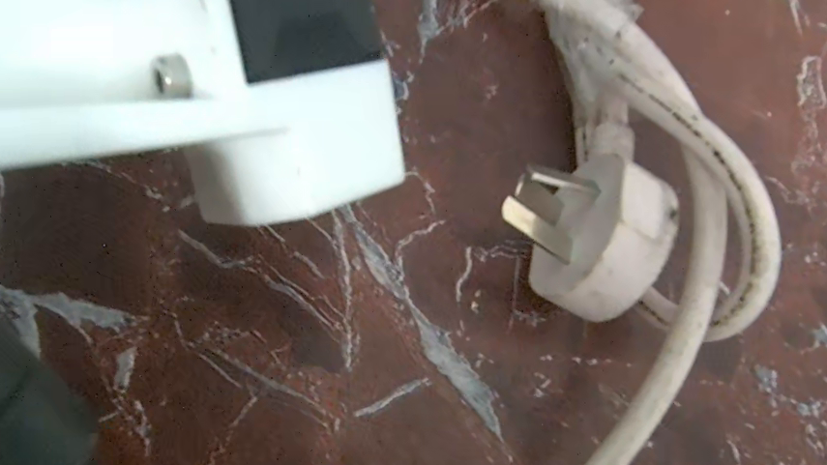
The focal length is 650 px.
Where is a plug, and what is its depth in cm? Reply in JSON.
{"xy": [596, 217], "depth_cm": 15.1}
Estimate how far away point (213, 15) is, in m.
0.09
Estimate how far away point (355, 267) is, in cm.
17.8
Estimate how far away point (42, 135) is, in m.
0.08
